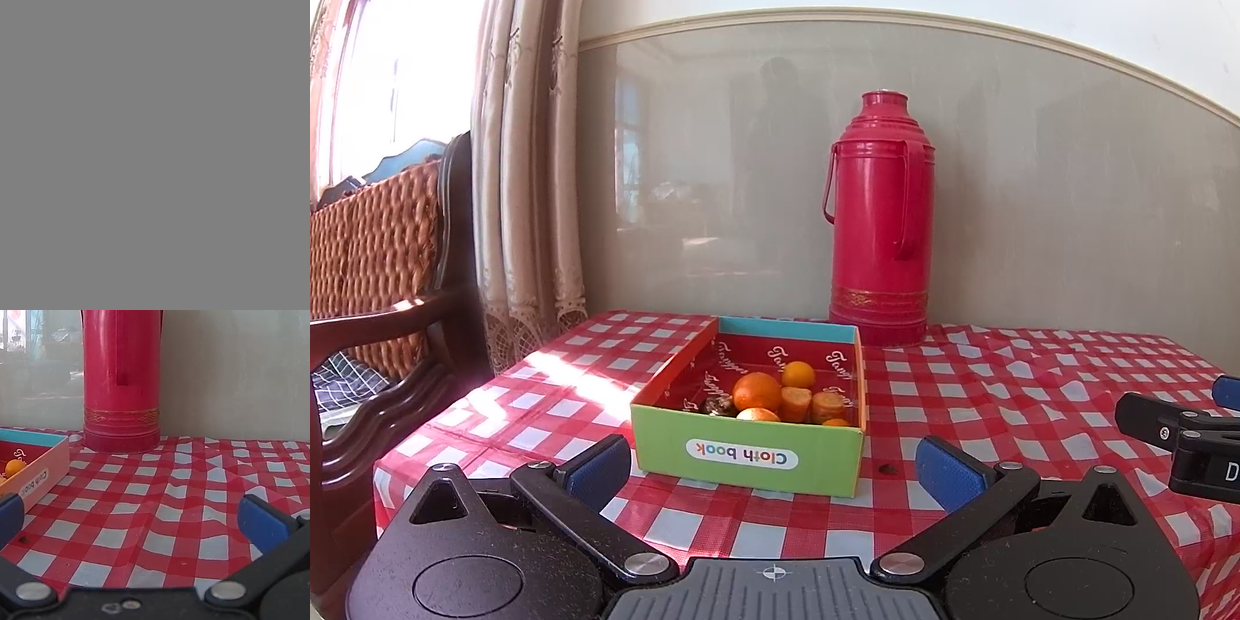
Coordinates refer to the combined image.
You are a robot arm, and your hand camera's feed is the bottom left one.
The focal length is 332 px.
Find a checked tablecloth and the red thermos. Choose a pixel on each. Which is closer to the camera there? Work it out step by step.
Checked tablecloth: at (184, 499), depth ≈ 41.7 cm
Red thermos: at (121, 357), depth ≈ 54.3 cm
Depths: 41.7 < 54.3
Closer to the camera: checked tablecloth
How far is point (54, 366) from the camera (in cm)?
75.9
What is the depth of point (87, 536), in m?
0.337
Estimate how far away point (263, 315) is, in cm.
63.9
